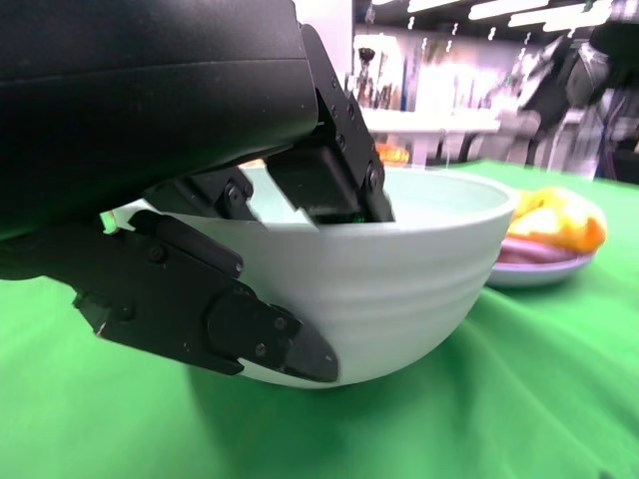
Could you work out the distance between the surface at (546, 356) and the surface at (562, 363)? 0.008 m
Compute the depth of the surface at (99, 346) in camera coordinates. 0.230 m
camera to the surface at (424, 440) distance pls 0.171 m
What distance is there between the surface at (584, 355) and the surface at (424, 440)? 0.111 m
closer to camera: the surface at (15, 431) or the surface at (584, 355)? the surface at (15, 431)
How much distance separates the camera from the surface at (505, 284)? 0.317 m
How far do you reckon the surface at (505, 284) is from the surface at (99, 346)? 0.296 m
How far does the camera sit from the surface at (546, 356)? 0.216 m
